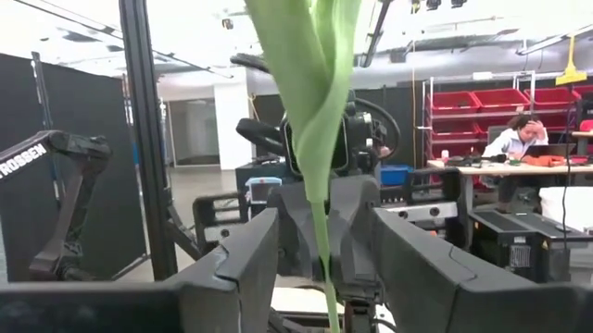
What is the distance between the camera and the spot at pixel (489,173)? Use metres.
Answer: 2.503 m
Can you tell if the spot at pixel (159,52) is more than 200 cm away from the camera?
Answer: yes
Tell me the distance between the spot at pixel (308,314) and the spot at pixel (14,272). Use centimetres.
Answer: 205.6 cm
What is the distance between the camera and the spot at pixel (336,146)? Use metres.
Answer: 0.225 m
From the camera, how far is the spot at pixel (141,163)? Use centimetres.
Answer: 52.3 cm
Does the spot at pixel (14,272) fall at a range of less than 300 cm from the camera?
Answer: yes
